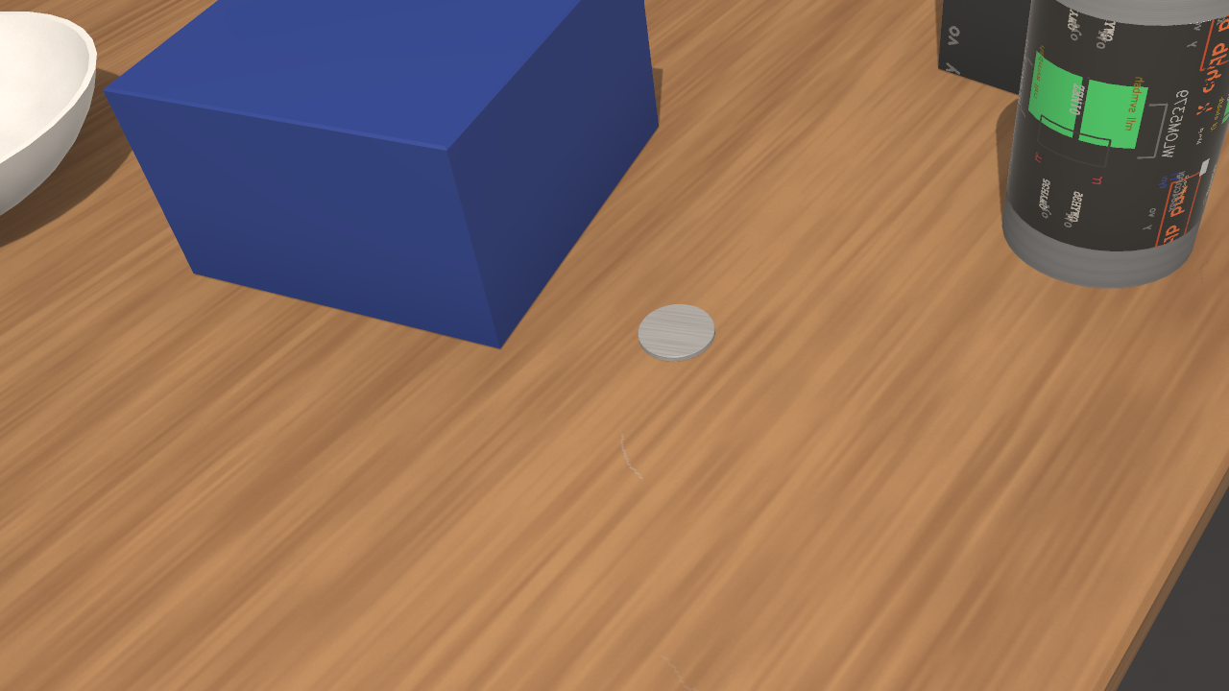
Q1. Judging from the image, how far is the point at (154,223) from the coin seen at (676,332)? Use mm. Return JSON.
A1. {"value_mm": 219}

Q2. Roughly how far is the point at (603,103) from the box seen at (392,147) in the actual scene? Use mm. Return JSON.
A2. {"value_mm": 99}

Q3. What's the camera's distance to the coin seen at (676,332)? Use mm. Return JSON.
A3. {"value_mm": 368}

